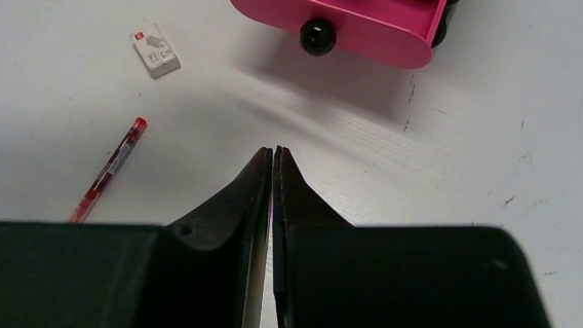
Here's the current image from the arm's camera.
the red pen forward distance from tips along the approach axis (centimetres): 11.2
